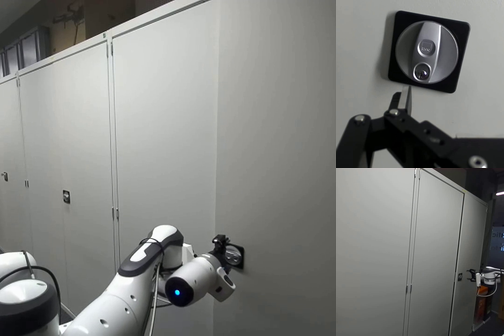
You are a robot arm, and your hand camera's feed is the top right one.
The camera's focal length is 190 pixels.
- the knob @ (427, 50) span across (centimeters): 7.9
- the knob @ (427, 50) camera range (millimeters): 226
